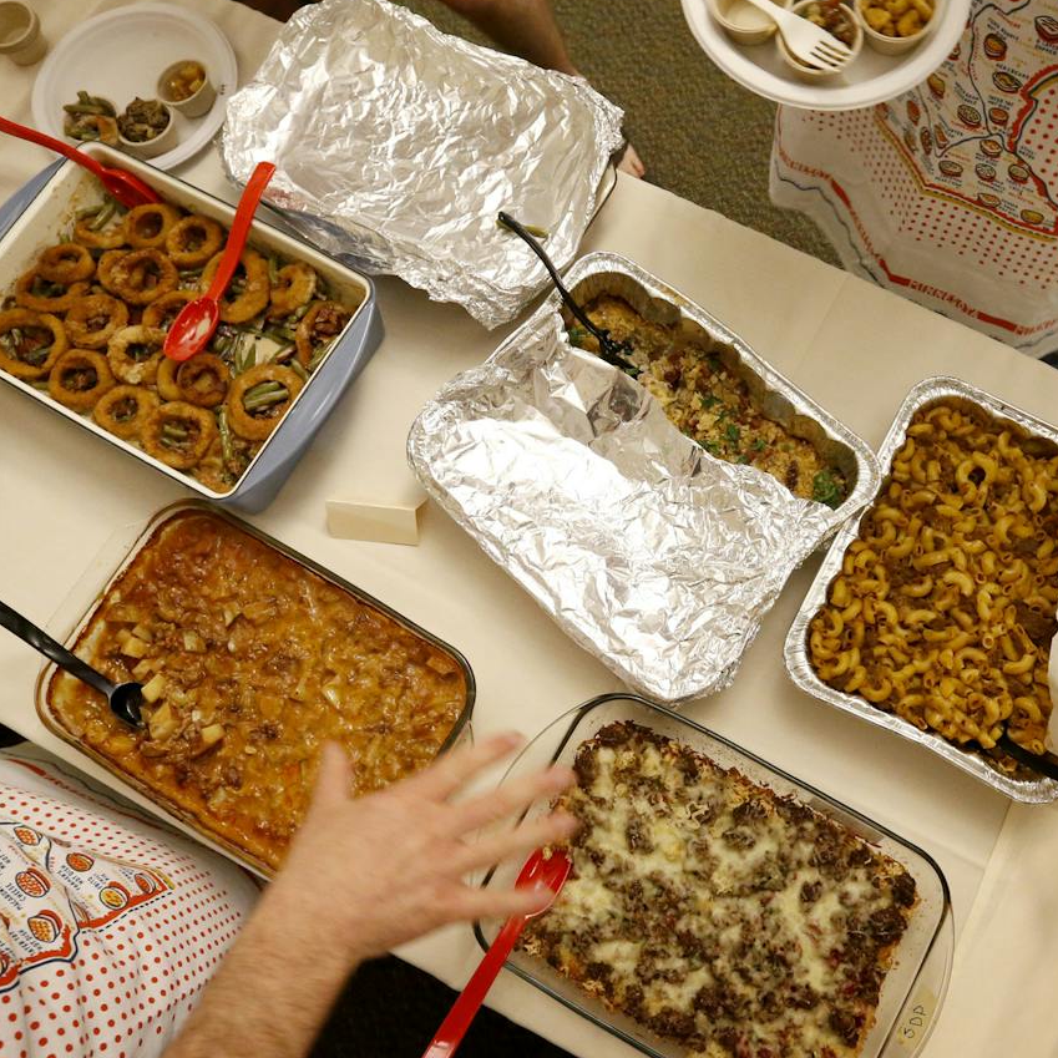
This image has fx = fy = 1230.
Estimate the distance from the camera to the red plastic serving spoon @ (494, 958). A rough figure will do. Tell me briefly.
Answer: Depth: 94 centimeters.
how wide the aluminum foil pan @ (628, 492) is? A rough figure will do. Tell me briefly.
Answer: The aluminum foil pan @ (628, 492): about 29 centimeters.
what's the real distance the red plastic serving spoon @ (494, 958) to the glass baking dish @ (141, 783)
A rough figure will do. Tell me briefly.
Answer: About 33 centimeters, straight-line.
